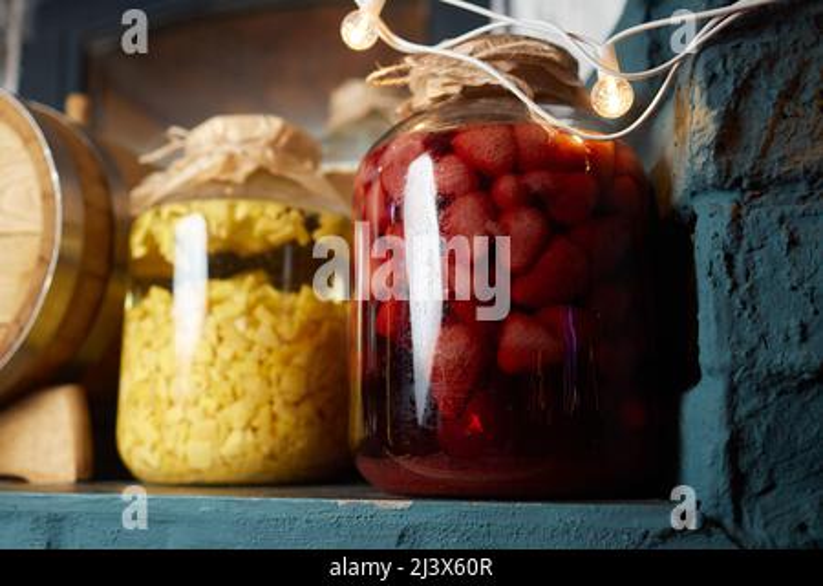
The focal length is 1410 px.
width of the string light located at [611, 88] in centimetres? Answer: 2.1 cm
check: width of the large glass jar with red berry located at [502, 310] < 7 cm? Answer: no
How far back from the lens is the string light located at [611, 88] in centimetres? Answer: 73.2 cm
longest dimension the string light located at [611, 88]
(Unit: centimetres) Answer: 3.8 cm
